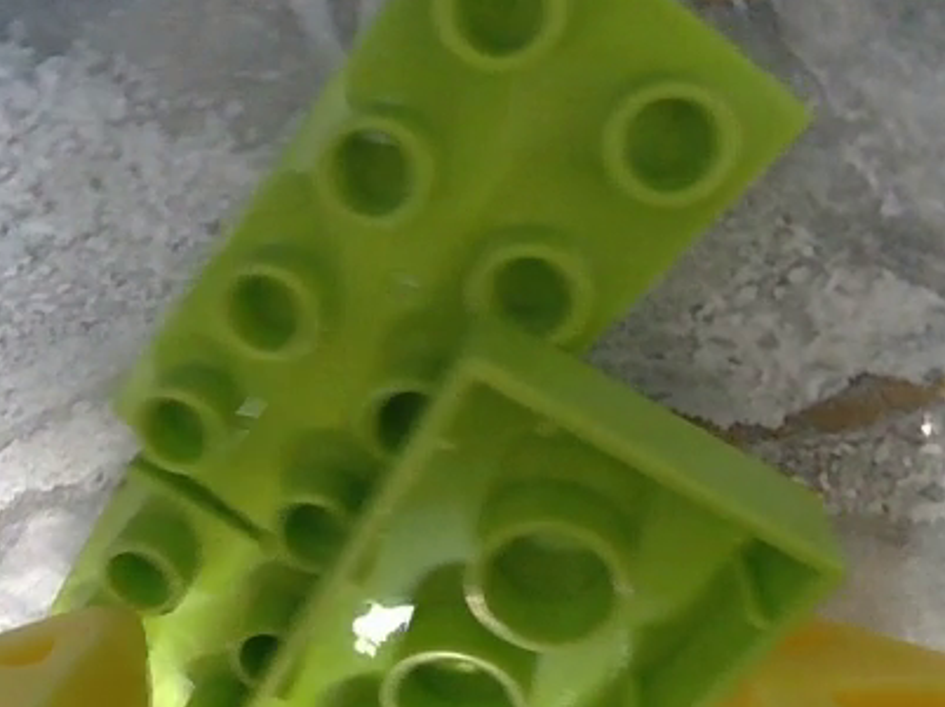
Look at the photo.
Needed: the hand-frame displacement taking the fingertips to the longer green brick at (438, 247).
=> 0.3 centimeters right, 4.3 centimeters up, 0.1 centimeters forward
